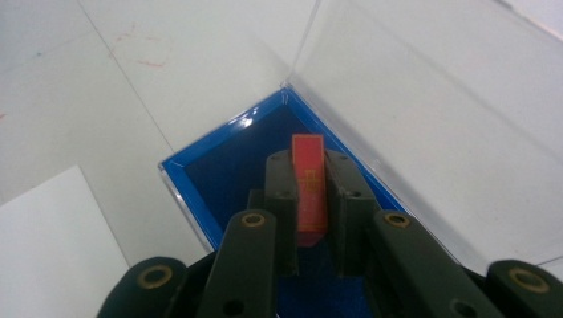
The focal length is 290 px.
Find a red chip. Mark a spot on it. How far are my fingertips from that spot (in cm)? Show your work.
Where the fingertips would meet: pixel (303, 175), depth ≈ 11.2 cm
Red chip: pixel (308, 190), depth ≈ 9.3 cm
Forward = object depth − fingertip depth = 9.3 − 11.2 = -1.9 cm
Right of the fingertips ≈ 0.0 cm
Down from the fingertips ≈ 0.4 cm
Total distance = √(forward² + right² + down²) = √((-1.9)² + 0.0² + 0.4²) = 1.9 cm
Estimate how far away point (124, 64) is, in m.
0.200
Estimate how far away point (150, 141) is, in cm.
17.3
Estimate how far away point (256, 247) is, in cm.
6.2
